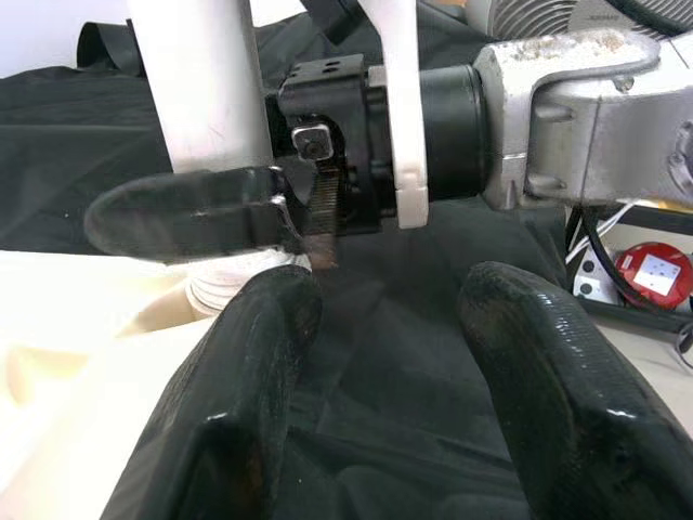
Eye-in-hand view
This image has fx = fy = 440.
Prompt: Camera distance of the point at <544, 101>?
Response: 127 mm

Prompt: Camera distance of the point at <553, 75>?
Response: 124 mm

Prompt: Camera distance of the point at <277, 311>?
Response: 75 mm

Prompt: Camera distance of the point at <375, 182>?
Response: 144 mm

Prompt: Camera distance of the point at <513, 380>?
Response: 74 mm

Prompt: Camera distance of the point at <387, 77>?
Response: 127 mm

